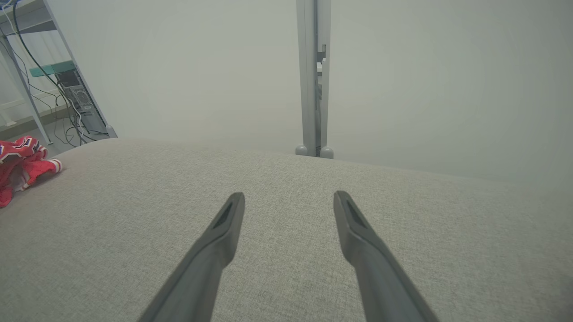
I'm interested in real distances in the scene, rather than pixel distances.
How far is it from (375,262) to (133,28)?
3.011 feet

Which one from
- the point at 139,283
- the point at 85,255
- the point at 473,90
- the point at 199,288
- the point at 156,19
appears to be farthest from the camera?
the point at 156,19

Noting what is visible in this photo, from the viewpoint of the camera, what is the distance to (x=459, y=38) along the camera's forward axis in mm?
400

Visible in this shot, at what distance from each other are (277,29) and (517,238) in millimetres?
566

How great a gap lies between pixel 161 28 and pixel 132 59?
7.69 inches

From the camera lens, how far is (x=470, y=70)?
0.42 metres

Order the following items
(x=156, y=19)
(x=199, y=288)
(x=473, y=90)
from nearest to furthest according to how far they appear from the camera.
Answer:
1. (x=199, y=288)
2. (x=473, y=90)
3. (x=156, y=19)

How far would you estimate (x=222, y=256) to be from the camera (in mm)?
78

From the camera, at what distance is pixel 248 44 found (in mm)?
557

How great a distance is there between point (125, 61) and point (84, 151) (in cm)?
47.1

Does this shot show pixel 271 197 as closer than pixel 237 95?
Yes

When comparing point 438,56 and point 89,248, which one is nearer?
point 89,248

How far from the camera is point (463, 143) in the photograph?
0.50 metres

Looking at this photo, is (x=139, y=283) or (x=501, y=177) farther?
(x=501, y=177)

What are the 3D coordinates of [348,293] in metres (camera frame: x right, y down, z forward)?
(0.047, 0.086, 0.164)

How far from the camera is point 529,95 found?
400mm

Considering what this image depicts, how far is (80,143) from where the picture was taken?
57.41 inches

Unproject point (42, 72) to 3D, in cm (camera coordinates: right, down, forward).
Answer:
(-142.5, -62.9, 122.2)

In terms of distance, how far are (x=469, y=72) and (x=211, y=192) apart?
1.742 feet

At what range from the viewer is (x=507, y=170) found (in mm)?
486

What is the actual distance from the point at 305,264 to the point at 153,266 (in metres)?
0.14

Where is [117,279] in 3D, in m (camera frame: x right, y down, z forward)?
(-0.146, 0.088, 0.189)

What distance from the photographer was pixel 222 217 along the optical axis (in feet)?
0.29
